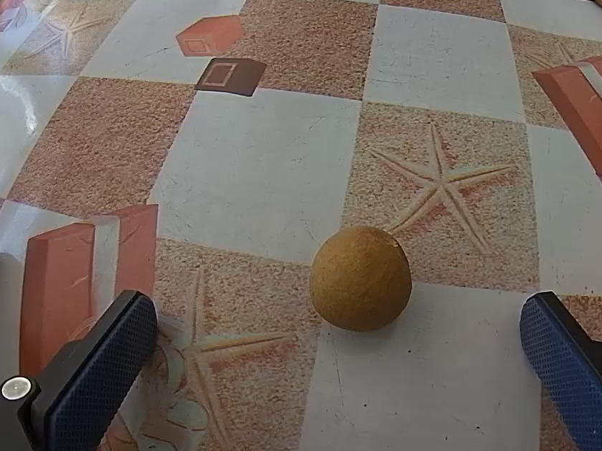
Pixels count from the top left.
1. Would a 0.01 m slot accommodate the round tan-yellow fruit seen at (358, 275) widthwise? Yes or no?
No.
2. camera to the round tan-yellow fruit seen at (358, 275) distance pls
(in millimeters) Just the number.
97
